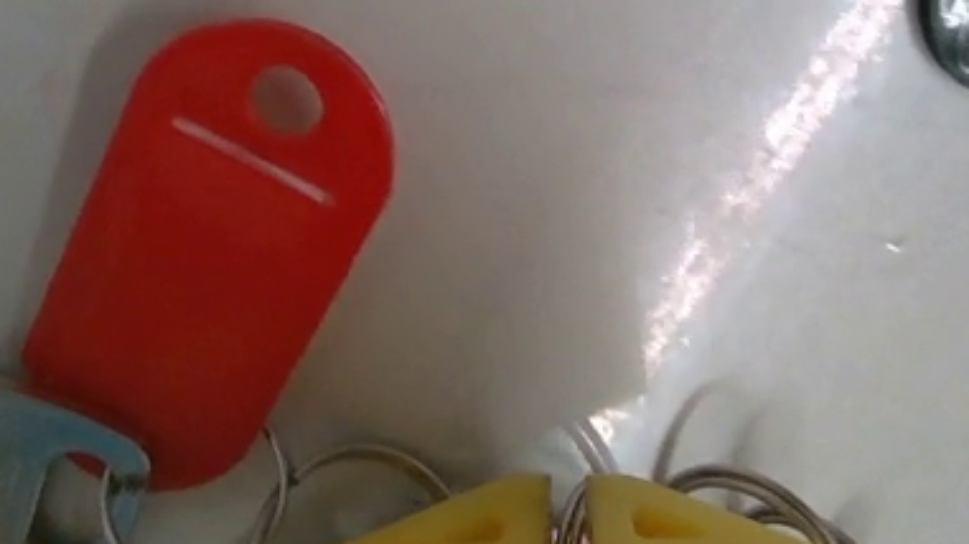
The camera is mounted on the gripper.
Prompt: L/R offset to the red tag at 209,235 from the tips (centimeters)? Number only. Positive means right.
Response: -3.1

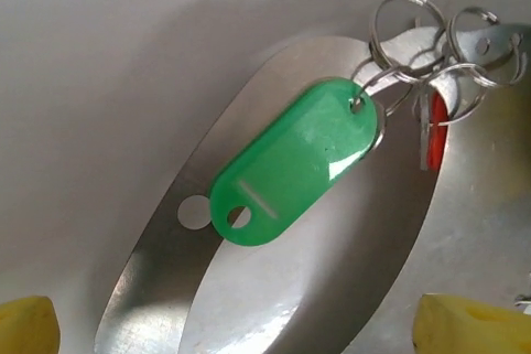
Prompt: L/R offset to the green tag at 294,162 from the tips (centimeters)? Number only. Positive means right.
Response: 1.5

